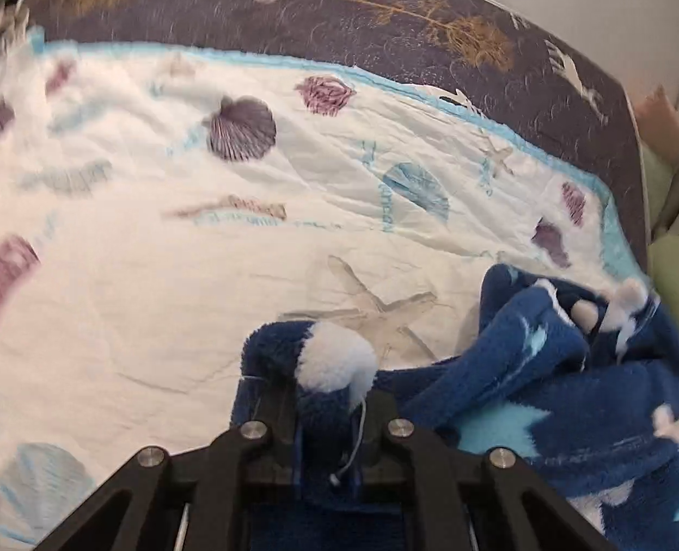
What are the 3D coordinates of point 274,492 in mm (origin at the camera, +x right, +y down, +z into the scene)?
(-14, 49, 64)

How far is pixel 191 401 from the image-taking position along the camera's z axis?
13.3cm

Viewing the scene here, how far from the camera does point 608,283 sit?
0.519 metres

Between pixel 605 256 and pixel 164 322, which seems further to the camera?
pixel 605 256

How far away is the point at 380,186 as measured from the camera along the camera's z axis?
0.403 meters

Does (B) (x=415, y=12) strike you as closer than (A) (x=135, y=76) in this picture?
No

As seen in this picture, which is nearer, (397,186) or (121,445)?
(121,445)

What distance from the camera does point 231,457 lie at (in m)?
0.065

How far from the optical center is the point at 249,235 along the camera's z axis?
234 millimetres

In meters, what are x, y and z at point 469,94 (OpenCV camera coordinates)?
(0.262, -0.364, 0.567)

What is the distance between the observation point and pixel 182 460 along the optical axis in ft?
0.217

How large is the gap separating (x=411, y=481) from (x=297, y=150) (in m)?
0.399

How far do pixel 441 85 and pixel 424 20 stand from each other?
0.220m

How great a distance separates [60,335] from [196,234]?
0.395 ft

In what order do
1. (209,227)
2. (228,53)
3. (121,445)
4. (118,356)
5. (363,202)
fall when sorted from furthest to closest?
(228,53) → (363,202) → (209,227) → (118,356) → (121,445)

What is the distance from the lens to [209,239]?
0.728ft

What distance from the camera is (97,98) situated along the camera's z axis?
1.239 feet

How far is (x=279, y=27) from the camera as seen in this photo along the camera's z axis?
51.5 centimetres

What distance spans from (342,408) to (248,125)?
0.406 meters

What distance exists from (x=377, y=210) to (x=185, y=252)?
24.7 centimetres

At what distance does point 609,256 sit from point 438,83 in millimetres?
535

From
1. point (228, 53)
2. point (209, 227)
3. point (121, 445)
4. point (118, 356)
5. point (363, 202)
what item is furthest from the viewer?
point (228, 53)

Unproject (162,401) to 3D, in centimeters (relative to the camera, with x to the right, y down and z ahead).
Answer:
(-8.0, 5.7, 13.0)
